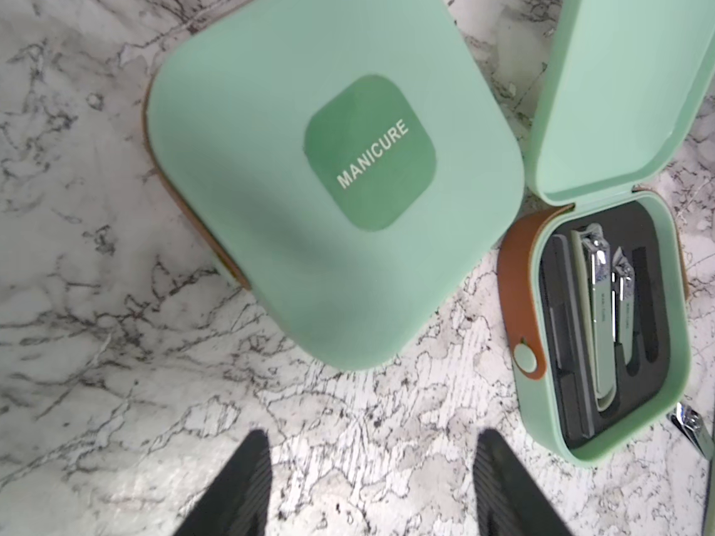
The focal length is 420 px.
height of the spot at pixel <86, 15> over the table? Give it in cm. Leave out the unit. 0.0
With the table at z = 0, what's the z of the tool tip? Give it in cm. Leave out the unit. 5.6
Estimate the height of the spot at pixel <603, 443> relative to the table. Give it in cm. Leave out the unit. 1.5
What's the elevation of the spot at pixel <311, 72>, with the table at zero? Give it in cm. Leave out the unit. 2.8
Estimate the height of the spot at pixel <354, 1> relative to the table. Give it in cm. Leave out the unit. 2.9
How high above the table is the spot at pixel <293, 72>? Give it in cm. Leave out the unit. 2.8
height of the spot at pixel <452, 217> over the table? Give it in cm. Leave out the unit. 2.8
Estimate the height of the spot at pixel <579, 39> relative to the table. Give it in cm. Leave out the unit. 5.0
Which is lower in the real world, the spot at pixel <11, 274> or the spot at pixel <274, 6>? spot at pixel <11, 274>
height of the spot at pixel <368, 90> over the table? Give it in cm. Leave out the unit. 2.8
